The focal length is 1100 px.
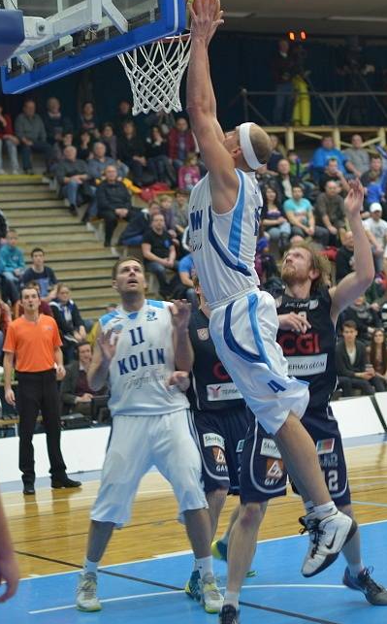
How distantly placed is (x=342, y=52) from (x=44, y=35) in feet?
73.2

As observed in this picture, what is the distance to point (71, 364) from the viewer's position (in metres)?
15.0

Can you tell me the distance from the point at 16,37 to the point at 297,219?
16.3 metres

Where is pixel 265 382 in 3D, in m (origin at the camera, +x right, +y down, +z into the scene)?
(0.37, 0.37, 5.71)

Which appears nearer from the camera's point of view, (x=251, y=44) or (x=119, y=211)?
(x=119, y=211)

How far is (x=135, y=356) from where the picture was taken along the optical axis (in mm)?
6955

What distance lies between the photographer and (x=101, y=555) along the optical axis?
677cm

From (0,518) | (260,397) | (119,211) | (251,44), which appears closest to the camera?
(0,518)

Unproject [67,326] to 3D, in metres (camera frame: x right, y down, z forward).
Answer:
(-1.87, 0.22, 16.38)

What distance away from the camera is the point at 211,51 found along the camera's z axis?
28.0 metres

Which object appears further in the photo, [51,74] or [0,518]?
[51,74]

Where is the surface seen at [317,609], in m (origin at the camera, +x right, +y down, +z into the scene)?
(0.73, 1.74, 6.45)

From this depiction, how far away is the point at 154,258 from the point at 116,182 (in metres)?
2.07

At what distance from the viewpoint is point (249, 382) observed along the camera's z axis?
5.75 meters

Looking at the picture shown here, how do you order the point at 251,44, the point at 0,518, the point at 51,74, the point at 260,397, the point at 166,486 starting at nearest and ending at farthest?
the point at 0,518, the point at 260,397, the point at 51,74, the point at 166,486, the point at 251,44

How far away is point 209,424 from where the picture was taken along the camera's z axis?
24.0ft

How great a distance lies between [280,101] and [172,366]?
19.9 m

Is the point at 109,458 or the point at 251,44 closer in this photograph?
the point at 109,458

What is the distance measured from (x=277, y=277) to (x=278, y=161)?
4825mm

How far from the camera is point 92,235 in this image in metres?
21.0

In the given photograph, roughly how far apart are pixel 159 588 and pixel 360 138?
65.2 ft

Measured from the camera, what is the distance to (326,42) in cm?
2929

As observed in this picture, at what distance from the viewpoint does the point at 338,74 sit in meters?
28.8
